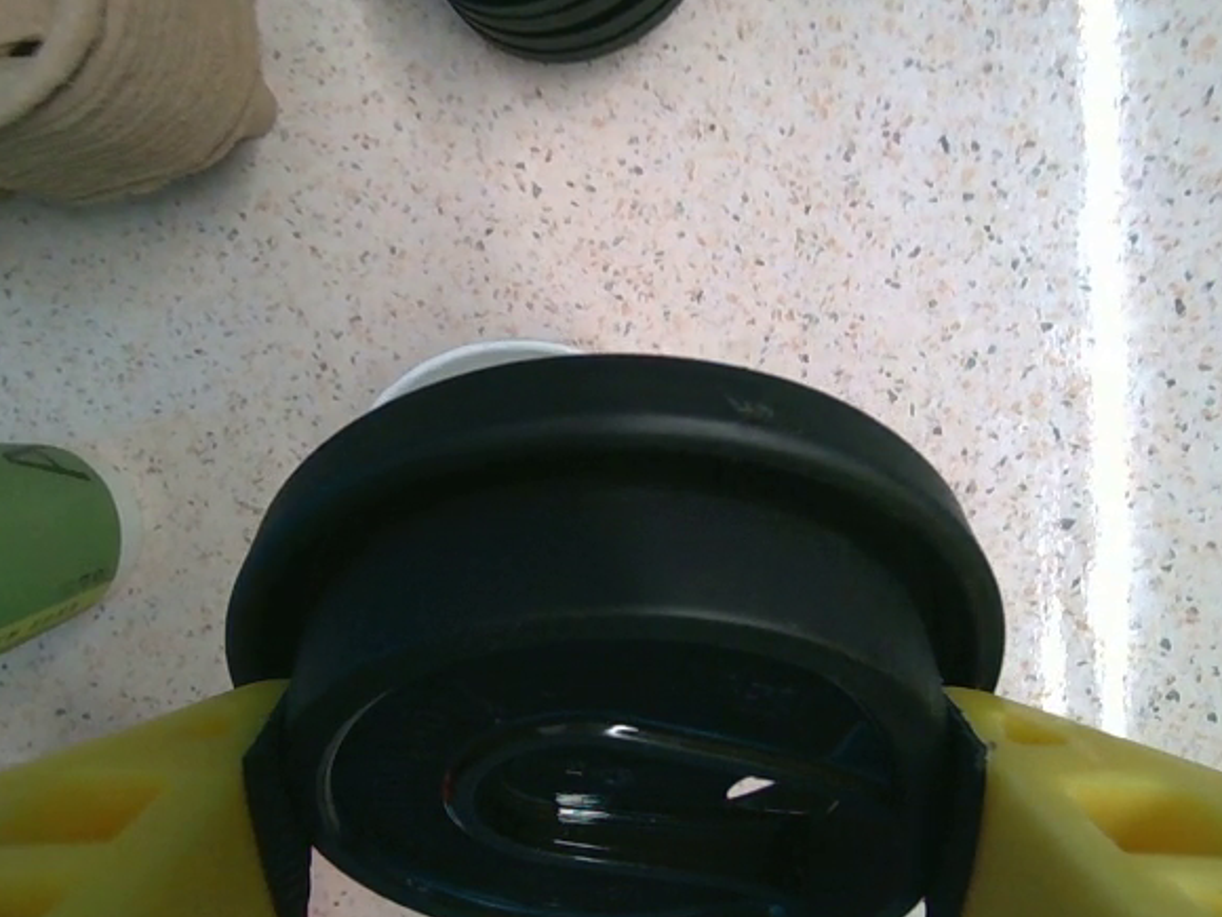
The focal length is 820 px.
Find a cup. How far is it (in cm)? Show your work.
Location: (36, 530)
Edge pixels: (34, 445), (34, 635)
Size in pixels = 635 - 445 = 190 px
Actual size ≈ 6.4 cm
Depth = focal length × actual size / size in pixels = 820 × 6.4 / 190 = 27.6 cm
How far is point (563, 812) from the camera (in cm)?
9.6
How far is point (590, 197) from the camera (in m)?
0.273
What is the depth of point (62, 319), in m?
0.310
